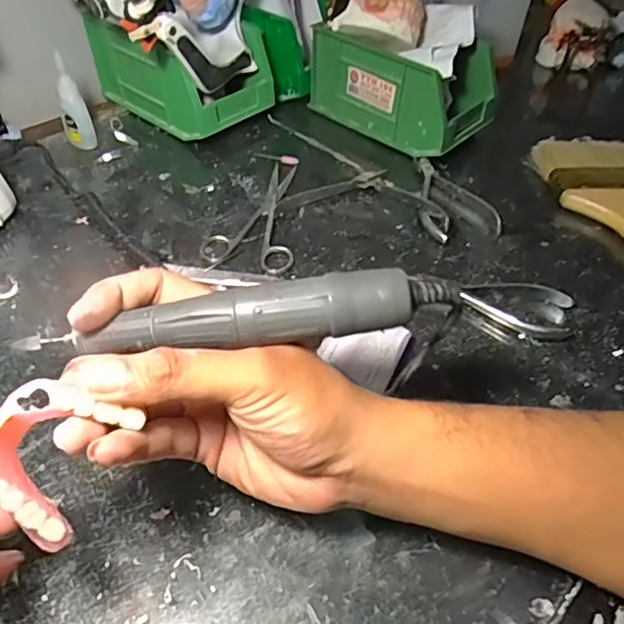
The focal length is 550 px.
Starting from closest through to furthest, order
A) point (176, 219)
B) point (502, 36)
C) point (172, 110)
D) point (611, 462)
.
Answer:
point (611, 462) < point (176, 219) < point (172, 110) < point (502, 36)

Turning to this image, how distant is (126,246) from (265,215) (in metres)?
0.12

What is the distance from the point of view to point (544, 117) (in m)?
0.75

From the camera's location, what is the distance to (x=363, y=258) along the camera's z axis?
441 mm

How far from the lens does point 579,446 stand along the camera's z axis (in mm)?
245

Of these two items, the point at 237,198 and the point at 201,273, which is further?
the point at 237,198

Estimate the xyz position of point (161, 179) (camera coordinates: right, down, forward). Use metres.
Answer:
(-0.138, -0.121, 0.503)

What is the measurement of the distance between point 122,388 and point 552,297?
0.32 m

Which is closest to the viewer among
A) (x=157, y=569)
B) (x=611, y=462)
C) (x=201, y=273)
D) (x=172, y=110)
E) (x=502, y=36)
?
(x=611, y=462)

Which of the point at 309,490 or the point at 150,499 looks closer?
the point at 309,490

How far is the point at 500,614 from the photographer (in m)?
0.27

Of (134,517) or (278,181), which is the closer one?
(134,517)

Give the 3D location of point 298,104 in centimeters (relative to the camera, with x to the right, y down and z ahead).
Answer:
(-1.5, -22.7, 60.5)

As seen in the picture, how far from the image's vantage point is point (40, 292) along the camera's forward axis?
398 millimetres

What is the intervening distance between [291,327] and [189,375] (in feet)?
0.15

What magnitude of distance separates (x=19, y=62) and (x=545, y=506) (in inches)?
23.29

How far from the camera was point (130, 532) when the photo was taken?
0.28 metres

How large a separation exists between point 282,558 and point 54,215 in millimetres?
339

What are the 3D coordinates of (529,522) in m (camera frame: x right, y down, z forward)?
(0.097, 0.094, 0.245)

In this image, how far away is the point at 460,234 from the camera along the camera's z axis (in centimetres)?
46.7

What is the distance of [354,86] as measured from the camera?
556 mm

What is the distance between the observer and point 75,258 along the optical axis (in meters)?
0.42

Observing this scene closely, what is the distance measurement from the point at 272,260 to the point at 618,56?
1.962 feet
